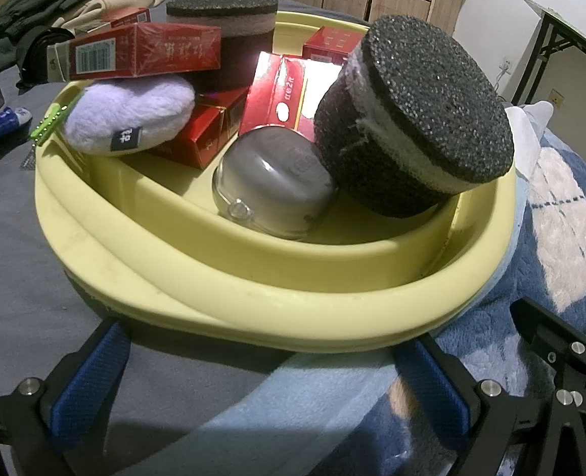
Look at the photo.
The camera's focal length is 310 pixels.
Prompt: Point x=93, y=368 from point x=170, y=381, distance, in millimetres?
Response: 28

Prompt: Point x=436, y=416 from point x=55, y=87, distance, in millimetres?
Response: 341

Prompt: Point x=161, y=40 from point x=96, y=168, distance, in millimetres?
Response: 57

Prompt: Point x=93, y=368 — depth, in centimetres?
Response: 7

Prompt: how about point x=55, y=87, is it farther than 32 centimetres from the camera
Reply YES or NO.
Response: NO

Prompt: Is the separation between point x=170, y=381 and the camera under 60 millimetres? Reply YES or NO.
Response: NO

